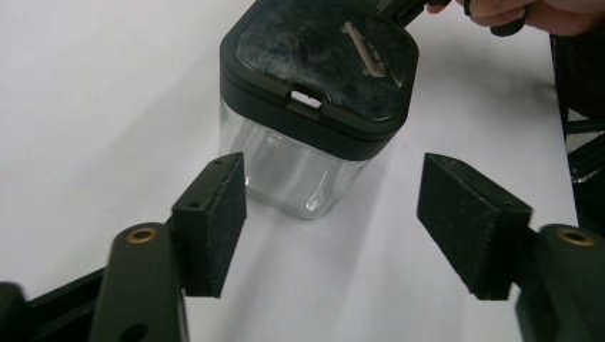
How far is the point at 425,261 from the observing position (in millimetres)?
182

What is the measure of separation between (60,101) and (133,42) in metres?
0.067

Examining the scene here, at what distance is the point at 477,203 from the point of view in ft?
0.247

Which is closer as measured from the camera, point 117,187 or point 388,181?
point 117,187

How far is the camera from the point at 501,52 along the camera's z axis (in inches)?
13.00

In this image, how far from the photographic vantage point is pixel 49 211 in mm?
149

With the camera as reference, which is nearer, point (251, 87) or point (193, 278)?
point (193, 278)

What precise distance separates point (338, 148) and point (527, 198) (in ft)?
0.628

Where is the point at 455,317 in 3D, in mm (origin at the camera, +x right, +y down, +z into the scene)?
(84, 80, 169)

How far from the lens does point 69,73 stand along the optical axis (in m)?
0.193

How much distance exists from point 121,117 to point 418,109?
215 millimetres

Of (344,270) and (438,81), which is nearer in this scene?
(344,270)

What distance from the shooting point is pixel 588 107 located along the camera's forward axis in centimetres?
30.4

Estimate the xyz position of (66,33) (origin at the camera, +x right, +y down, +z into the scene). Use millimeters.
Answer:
(-160, -94, 208)

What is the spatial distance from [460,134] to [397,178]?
3.17 inches

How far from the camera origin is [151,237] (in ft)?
0.220

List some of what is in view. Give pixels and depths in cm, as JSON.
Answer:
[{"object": "container", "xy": [314, 107], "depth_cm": 11.1}]

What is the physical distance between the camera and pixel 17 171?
155 mm
